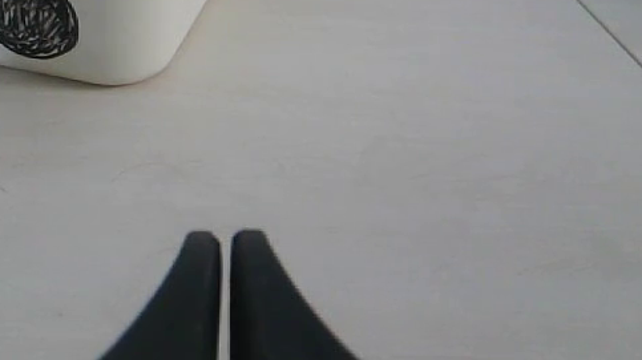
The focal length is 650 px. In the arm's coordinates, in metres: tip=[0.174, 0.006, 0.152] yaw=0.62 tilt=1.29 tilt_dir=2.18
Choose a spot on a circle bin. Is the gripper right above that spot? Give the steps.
Circle bin: pixel (124, 8)
Where the gripper would land: below the image
Gap right in the image ≈ -0.063 m
Gap up in the image ≈ 0.298 m
Image right, in the arm's axes = (cos(yaw), sin(yaw)) = (cos(0.62), sin(0.62)) = (0.814, 0.581)
Image up, in the arm's axes = (-sin(yaw), cos(yaw)) = (-0.581, 0.814)
Move = gap right × image right + gap up × image up = -0.063 × (0.814, 0.581) + 0.298 × (-0.581, 0.814) = (-0.224, 0.206) m
New position = tip + move = (0.174, 0.006) + (-0.224, 0.206) = (-0.050, 0.212) m
Length of the move = √((-0.224)² + 0.206²) = 0.304 m
Lined up (within 0.02 m)? 0.304 ≥ 0.02, so no
